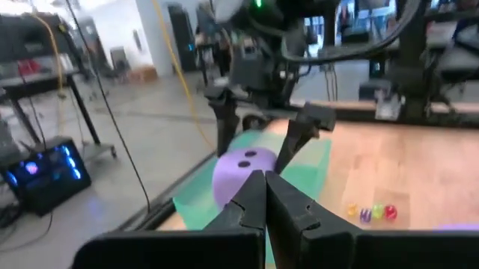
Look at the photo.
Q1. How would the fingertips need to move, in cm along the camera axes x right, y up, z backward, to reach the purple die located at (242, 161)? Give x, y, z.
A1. (-0.9, -1.2, -20.4)

